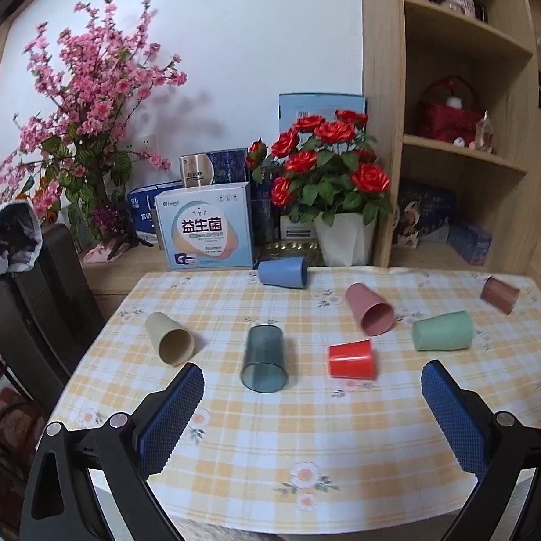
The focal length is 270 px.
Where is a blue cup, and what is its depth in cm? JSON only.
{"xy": [281, 271], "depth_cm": 59.4}
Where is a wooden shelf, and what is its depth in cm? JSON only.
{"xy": [462, 160], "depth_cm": 82.7}
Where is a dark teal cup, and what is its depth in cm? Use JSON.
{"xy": [265, 358], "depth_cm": 35.9}
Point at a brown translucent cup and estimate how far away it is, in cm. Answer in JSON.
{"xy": [500, 295], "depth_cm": 53.4}
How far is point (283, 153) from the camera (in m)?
0.522
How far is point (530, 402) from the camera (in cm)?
32.4
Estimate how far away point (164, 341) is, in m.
0.425
